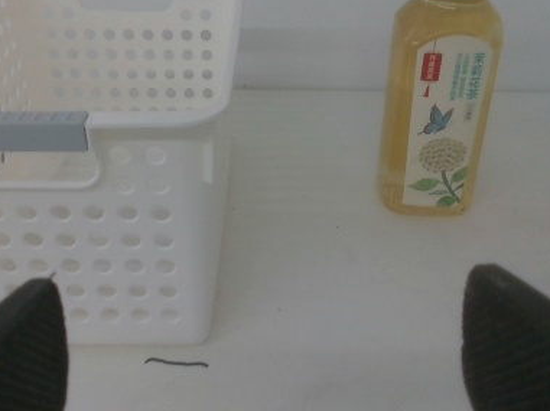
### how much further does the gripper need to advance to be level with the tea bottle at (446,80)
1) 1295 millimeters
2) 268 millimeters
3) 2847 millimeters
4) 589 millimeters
2

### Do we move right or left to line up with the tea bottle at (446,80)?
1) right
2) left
1

